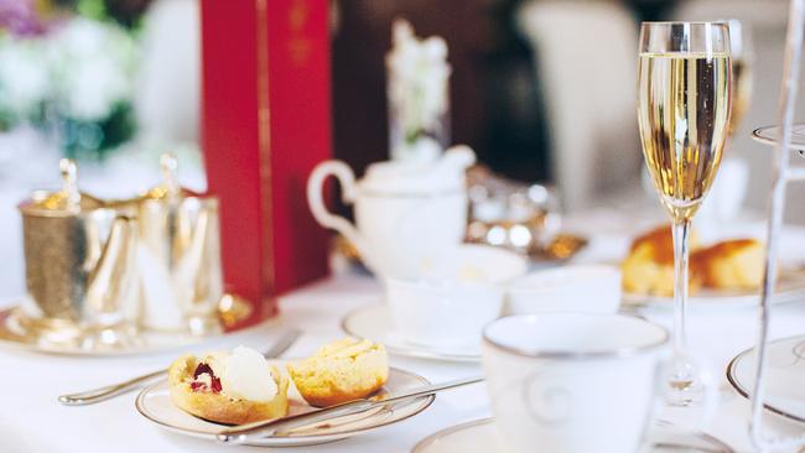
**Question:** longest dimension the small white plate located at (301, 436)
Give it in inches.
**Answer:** Approx. 6.4 in

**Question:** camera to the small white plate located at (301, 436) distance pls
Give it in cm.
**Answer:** Approx. 88.8 cm

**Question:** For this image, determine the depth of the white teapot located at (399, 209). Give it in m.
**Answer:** Approx. 1.305 m

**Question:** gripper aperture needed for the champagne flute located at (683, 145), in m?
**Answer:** Approx. 0.049 m

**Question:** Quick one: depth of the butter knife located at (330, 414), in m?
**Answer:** Approx. 0.902 m

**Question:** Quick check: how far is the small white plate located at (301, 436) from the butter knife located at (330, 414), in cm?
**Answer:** Approx. 2.3 cm

